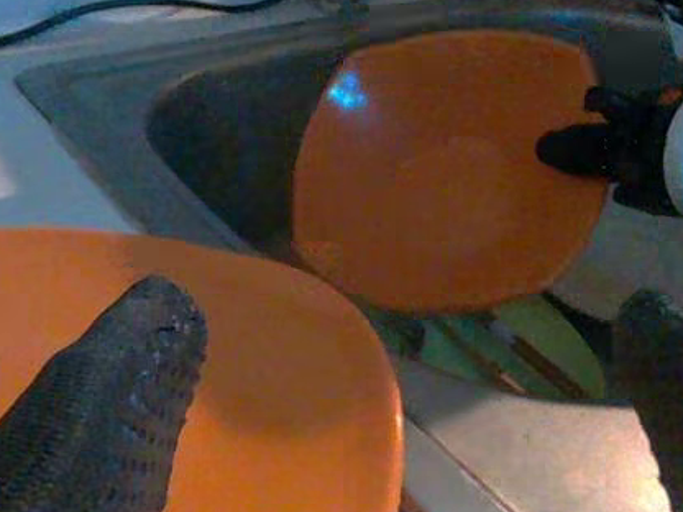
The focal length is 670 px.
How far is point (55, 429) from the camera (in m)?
0.065
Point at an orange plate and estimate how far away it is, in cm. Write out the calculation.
Position in the image: (429, 209)
Edges: (296, 170), (554, 170)
Span in the image = 554 - 296 = 258 px
True span: about 16.1 cm
Distance = focal length * true span / span in the image = 670 * 16.1 / 258 = 41.8 cm
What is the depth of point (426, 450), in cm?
18.6
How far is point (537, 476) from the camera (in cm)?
18.4
